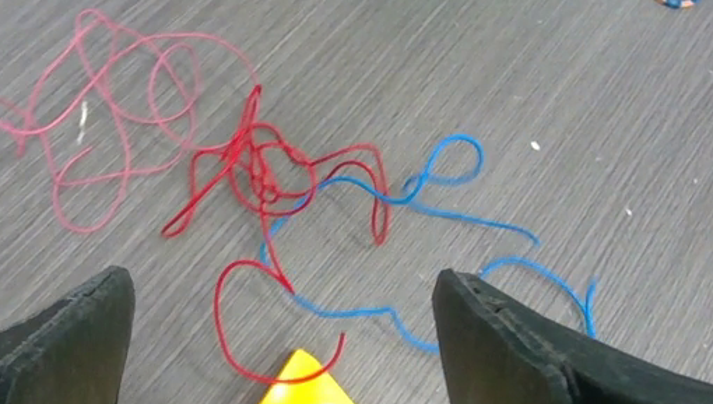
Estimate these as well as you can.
<question>Find the distance between the spot at pixel <621, 185> and the camera.</question>
<answer>Around 34.8cm</answer>
<question>So which is further, the spot at pixel <484, 91> or the spot at pixel <182, 274>?</question>
<answer>The spot at pixel <484, 91></answer>
<question>Is the spot at pixel <483, 73> set back farther from the camera than the spot at pixel <105, 220>? Reply YES or NO.</question>
<answer>YES</answer>
